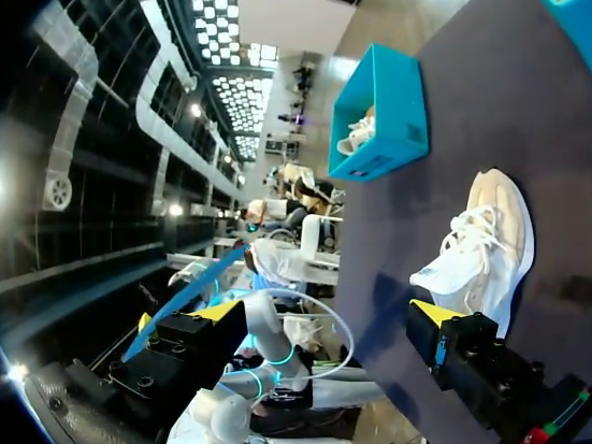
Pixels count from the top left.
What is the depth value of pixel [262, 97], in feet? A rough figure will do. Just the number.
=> 23
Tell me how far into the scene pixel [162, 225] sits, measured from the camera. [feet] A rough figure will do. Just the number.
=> 21
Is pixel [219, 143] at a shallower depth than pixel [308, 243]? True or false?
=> false
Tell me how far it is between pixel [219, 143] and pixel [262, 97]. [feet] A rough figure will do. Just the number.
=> 7
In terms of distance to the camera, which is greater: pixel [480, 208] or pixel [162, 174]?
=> pixel [162, 174]
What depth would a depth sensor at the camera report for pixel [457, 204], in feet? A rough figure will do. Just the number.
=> 1
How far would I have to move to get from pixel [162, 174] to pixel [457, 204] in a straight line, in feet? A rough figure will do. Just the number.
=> 24
